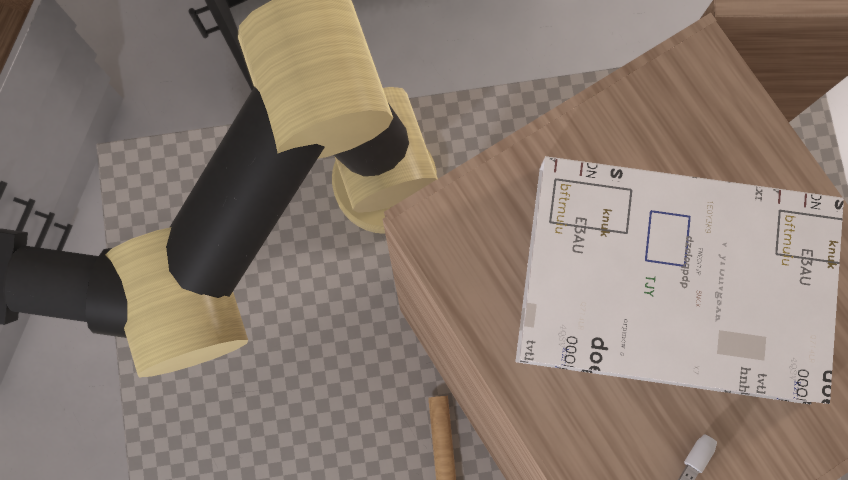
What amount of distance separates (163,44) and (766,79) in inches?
63.17

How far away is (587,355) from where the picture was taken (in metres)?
0.622

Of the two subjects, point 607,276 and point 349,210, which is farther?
point 349,210

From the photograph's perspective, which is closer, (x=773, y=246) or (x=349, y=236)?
(x=773, y=246)

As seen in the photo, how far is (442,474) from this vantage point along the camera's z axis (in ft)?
3.926

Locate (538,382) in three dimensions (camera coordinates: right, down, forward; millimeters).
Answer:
(77, 96, 650)

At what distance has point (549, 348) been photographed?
0.623 meters

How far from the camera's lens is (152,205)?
1281 millimetres

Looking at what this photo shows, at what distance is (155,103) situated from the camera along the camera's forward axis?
83.48 inches

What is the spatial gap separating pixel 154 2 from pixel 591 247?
5.800ft

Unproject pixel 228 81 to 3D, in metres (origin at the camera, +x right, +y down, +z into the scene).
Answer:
(-0.430, -0.349, 2.130)

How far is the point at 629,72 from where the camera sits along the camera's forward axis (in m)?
0.688

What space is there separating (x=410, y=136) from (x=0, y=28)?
93.5cm

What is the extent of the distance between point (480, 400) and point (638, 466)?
19.0 cm

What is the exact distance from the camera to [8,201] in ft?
5.474

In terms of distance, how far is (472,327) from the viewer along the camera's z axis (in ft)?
2.153

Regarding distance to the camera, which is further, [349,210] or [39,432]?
[39,432]
